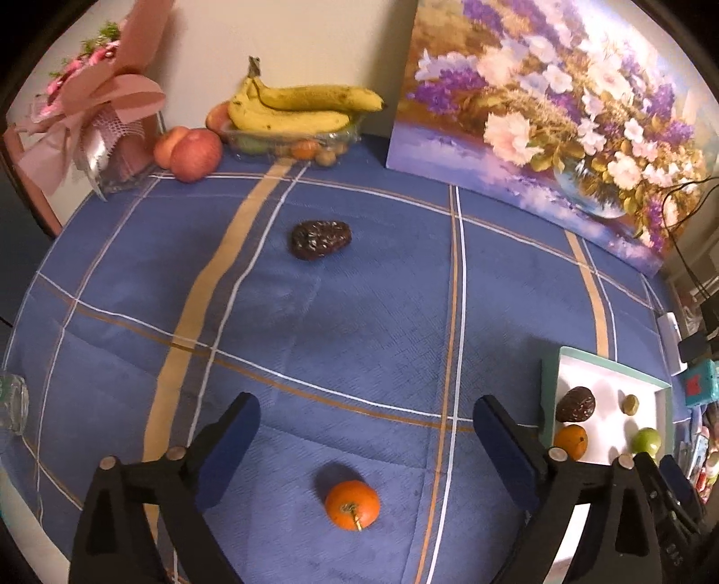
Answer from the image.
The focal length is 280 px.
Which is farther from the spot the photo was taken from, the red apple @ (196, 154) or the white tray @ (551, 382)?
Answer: The red apple.
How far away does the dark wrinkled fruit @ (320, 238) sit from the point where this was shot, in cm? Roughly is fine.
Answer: 23 centimetres.
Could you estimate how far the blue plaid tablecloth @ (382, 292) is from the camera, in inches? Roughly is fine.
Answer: 9 inches.
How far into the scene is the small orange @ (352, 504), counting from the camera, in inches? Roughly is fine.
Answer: 5 inches.
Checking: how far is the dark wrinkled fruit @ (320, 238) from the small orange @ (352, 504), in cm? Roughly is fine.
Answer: 21 centimetres.
